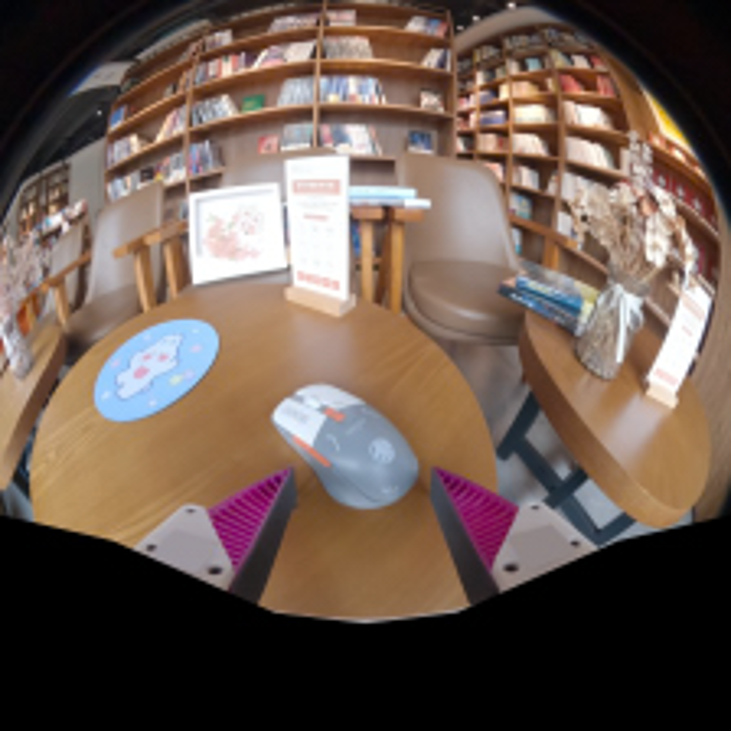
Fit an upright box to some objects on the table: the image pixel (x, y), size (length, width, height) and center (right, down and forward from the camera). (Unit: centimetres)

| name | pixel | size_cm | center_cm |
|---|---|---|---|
| gray computer mouse | [360, 458] | [11.6, 5.9, 3.9] | [-1.8, 5.8, 20.7] |

